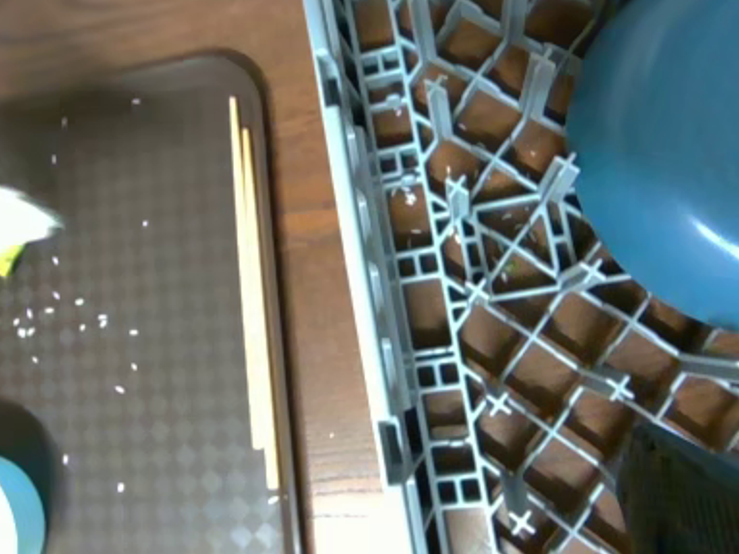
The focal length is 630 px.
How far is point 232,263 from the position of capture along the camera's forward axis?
16.60 inches

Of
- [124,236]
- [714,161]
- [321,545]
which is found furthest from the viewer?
[124,236]

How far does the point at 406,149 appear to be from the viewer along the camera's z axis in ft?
1.29

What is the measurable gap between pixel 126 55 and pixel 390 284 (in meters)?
0.28

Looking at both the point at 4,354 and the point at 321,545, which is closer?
the point at 321,545

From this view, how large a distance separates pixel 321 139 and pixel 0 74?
0.28 m

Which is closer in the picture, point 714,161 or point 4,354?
point 714,161

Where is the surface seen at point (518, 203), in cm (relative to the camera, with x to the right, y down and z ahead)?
(8.7, -4.4, 38.1)

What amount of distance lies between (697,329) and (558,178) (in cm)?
12.4

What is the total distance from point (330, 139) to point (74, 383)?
26.8 cm

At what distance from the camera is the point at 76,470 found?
42.8 centimetres

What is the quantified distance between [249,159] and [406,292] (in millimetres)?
141

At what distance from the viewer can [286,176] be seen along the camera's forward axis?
1.393 feet

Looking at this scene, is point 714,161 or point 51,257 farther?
point 51,257

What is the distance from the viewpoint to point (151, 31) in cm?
45.2

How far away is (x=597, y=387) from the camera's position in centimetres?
36.2

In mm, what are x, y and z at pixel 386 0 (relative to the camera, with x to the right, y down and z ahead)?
(11, -183, 410)

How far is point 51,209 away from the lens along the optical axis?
0.45m

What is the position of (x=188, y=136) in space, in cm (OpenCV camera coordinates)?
(-13.1, -10.1, 43.6)

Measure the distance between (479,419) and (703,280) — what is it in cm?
14.6

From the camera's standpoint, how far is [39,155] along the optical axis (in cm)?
45.5

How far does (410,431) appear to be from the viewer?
0.35 m

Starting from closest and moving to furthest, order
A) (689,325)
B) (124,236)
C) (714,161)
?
1. (714,161)
2. (689,325)
3. (124,236)
